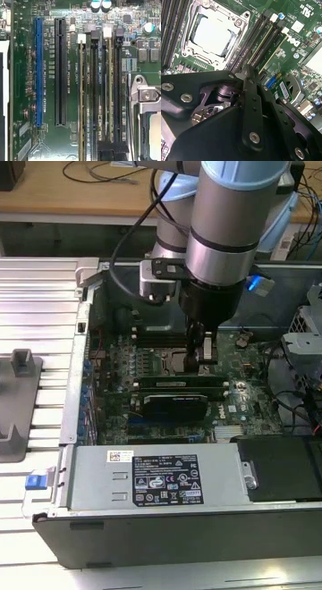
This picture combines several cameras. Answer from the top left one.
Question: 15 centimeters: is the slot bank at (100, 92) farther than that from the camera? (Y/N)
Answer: Y

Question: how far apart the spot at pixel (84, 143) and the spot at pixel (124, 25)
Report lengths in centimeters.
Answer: 10.6 centimeters

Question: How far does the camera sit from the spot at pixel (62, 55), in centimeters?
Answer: 21.2 centimeters

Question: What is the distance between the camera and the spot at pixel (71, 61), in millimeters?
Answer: 215 millimeters

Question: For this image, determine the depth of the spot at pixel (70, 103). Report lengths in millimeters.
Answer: 217 millimeters

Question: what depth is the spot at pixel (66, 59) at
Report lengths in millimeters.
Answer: 213 millimeters

